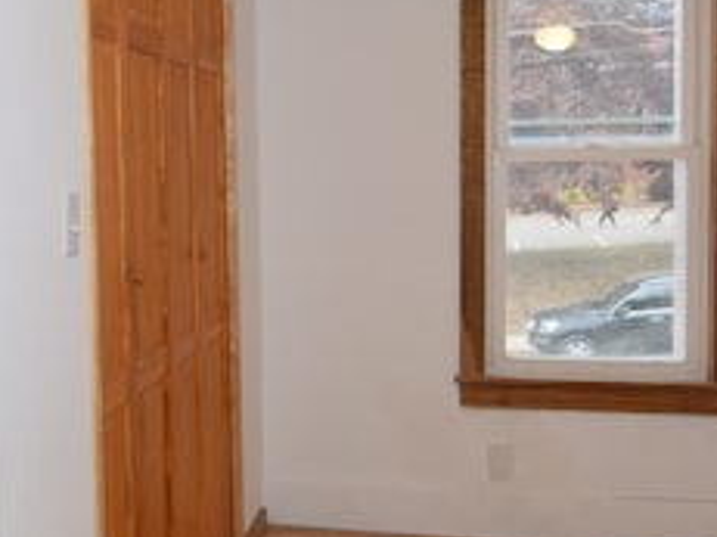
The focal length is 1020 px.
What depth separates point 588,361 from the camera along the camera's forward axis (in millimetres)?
3992

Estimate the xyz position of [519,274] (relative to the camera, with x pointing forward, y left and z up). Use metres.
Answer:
(4.00, -0.60, -0.01)

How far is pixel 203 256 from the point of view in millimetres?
3214

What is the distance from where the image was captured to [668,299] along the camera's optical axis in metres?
3.97

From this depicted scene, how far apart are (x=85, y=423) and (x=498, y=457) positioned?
7.03 feet

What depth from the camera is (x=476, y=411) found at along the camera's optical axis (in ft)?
13.1

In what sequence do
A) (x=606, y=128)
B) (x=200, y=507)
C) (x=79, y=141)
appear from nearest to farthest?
(x=79, y=141), (x=200, y=507), (x=606, y=128)

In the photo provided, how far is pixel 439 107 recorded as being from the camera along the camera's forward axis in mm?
3870

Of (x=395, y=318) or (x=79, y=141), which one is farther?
(x=395, y=318)

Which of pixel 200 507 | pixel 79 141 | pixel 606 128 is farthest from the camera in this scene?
pixel 606 128

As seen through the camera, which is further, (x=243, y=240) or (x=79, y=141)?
(x=243, y=240)

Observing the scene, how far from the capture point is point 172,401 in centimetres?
291

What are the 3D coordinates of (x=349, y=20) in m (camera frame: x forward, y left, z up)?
(3.86, 0.04, 0.95)

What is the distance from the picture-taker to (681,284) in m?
3.95

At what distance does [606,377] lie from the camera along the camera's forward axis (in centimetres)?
397

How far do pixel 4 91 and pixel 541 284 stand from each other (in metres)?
2.62

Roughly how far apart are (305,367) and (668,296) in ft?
4.54

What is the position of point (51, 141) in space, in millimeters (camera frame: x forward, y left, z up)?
(1967, 613, 254)

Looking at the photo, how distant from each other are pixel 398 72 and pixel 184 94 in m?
1.13

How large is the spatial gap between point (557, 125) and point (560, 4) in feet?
1.47

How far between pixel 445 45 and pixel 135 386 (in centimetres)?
192

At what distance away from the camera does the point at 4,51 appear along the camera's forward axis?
5.75 ft
